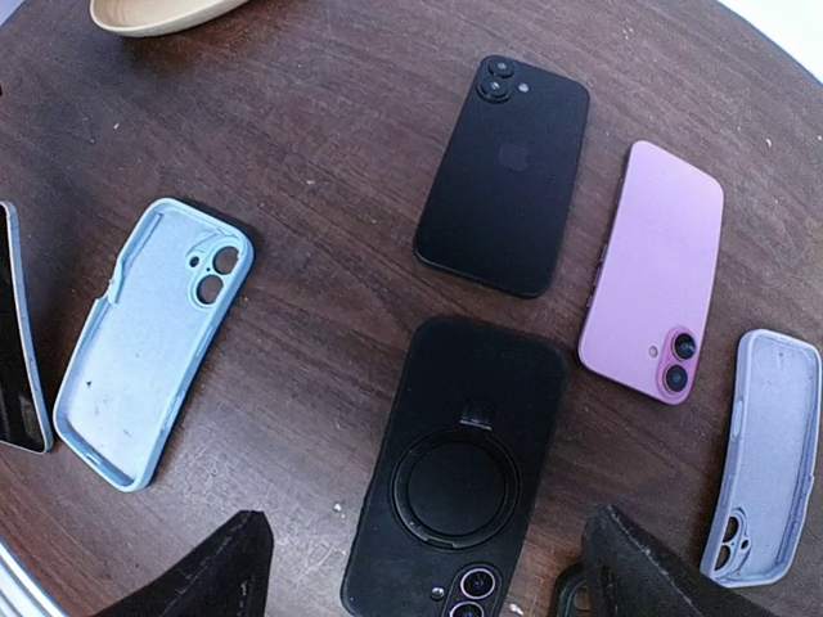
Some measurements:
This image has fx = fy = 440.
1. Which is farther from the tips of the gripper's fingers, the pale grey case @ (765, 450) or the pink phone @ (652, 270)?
pale grey case
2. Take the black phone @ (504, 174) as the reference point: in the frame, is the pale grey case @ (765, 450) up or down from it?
down
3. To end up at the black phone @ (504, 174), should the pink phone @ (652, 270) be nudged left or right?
left
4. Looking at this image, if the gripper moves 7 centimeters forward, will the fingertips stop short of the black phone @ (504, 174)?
yes
